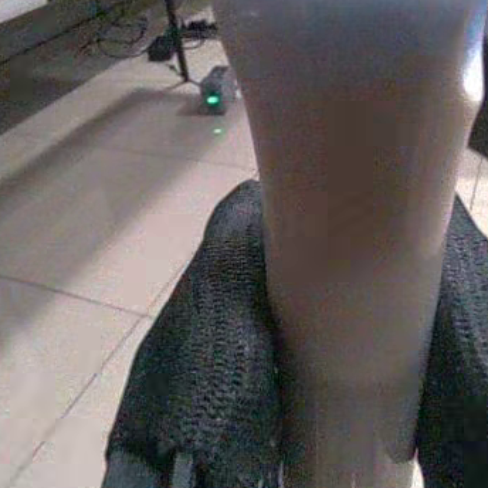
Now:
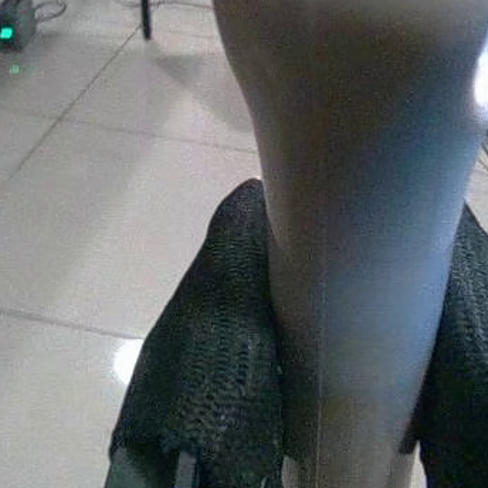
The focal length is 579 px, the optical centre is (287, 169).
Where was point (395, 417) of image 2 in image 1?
on the gripper
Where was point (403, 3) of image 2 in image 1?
moved
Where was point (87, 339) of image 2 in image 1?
hidden
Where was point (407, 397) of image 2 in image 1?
on the gripper
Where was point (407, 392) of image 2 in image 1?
on the gripper
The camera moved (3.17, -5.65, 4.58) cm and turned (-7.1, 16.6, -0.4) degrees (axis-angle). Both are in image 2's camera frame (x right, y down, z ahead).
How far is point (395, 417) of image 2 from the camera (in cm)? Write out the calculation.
In image 1: it moves with the camera, so can't triangulate
Depth ≈ 7.2 cm
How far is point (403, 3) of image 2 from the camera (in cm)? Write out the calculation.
In image 1: it moved, so can't triangulate
Depth ≈ 5.9 cm
